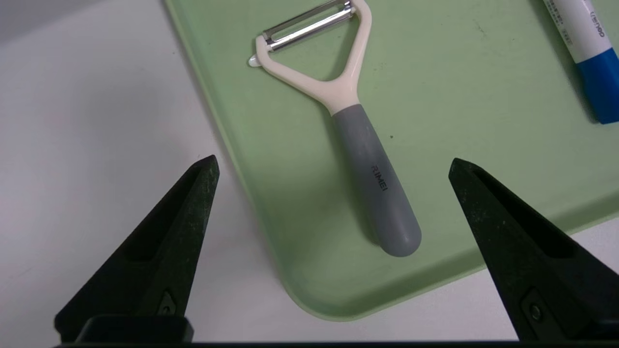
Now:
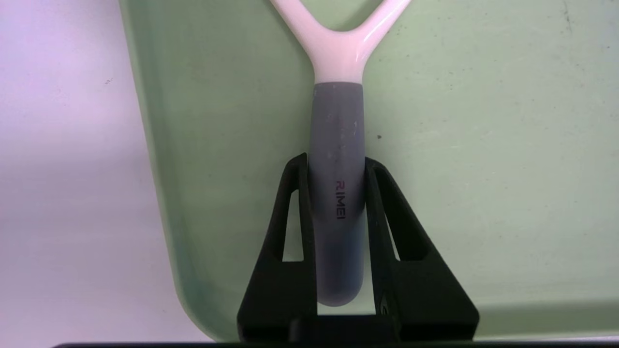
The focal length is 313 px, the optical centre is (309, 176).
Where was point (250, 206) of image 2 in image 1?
[316, 215]
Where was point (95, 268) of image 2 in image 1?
[216, 298]
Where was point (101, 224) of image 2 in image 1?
[215, 262]
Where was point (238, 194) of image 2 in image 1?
[306, 209]
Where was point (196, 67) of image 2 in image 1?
[260, 136]
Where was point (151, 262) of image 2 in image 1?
[256, 280]
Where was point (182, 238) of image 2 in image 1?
[275, 252]
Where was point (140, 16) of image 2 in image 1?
[219, 116]
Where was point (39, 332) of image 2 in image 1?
out of view
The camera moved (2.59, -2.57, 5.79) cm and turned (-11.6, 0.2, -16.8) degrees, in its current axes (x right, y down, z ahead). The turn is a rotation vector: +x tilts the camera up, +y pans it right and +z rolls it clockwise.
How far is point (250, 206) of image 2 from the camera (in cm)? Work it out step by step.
Match in image 1: (316, 215)
Lens distortion: small
With the camera's turn undone = (316, 215) rotated by (11.6, -0.2, 16.8) degrees = (313, 152)
Parallax in x = 313 - 250 = 63 px
Pixels from centre = 313 - 309 = 4 px
Depth = (focal length · move right - pixels from centre · move ahead) / parallax = (313 · 2.59 - 4 · 5.79) / 63 = (810.67 - 23.16) / 63 = 787.51 / 63 = 12.5 cm
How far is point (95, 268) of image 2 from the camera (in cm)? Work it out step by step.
Match in image 1: (216, 298)
Lens distortion: small
With the camera's turn undone = (216, 298) rotated by (11.6, -0.2, 16.8) degrees = (198, 200)
Parallax in x = 198 - 95 = 103 px
Pixels from centre = 198 - 309 = -111 px
Depth = (focal length · move right - pixels from centre · move ahead) / parallax = (313 · 2.59 - (-111) · 5.79) / 103 = (810.67 - (-642.69)) / 103 = 1453.36 / 103 = 14.1 cm
